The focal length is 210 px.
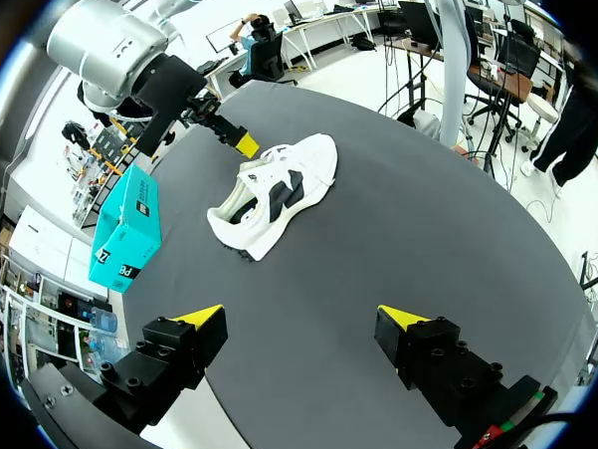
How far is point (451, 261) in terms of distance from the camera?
10.00 inches

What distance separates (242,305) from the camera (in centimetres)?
34.8

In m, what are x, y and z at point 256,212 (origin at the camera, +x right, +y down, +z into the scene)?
(-0.068, -0.019, 0.331)

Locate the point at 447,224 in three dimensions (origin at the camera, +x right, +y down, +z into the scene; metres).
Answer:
(0.241, -0.002, 0.280)

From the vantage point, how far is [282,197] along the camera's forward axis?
34.5 centimetres

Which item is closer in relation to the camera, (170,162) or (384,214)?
(384,214)

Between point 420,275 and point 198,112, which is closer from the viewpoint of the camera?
point 198,112

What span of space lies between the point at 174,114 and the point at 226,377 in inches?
16.19

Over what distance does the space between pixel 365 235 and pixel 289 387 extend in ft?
0.900

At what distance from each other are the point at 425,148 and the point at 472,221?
0.181m

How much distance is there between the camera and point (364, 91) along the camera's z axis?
181.5cm

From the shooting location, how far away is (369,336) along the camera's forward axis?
25.3 centimetres

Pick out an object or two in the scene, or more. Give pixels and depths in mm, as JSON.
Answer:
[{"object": "sneaker", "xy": [279, 190], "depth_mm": 338}]

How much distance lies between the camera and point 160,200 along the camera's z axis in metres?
0.661

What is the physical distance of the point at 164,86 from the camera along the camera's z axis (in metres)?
0.155

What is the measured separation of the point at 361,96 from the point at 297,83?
1.085 m

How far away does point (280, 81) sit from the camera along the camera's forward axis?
262.1 cm

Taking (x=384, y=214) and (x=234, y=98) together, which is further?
(x=234, y=98)
